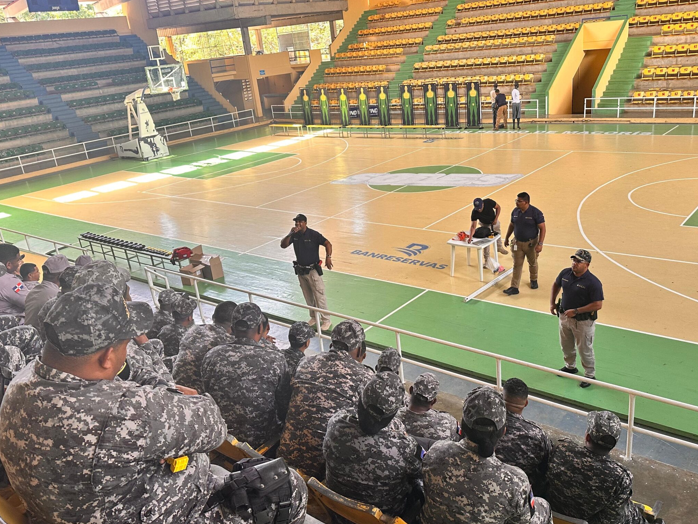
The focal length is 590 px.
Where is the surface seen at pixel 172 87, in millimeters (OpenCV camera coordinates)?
(-7962, -7867, 27343)

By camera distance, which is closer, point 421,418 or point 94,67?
point 421,418

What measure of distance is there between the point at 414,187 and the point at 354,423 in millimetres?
14269

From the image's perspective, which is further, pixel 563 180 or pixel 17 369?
pixel 563 180

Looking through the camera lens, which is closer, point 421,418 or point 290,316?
point 421,418

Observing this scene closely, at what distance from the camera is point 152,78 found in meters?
27.7

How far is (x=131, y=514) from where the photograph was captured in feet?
8.13

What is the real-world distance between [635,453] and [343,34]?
3688cm

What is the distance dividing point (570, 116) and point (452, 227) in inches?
582

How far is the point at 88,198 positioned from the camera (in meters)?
20.4

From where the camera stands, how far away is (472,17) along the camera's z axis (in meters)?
33.2

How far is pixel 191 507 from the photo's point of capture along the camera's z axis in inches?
107

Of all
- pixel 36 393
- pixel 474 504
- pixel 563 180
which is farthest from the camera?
pixel 563 180

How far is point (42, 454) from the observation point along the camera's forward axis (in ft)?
7.64

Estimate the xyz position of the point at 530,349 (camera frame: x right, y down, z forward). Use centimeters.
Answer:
(252, 122, 806)

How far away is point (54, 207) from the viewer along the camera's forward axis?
19.4 meters

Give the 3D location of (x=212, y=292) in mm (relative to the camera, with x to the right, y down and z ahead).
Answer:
(-2602, 595, 11384)

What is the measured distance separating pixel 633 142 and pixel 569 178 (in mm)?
5215

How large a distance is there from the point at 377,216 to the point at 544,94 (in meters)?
15.1

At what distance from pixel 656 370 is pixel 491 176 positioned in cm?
1095

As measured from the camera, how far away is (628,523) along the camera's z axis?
12.9 ft

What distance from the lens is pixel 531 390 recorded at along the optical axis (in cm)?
705

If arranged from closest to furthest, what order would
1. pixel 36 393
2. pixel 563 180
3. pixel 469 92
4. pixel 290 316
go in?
pixel 36 393 < pixel 290 316 < pixel 563 180 < pixel 469 92
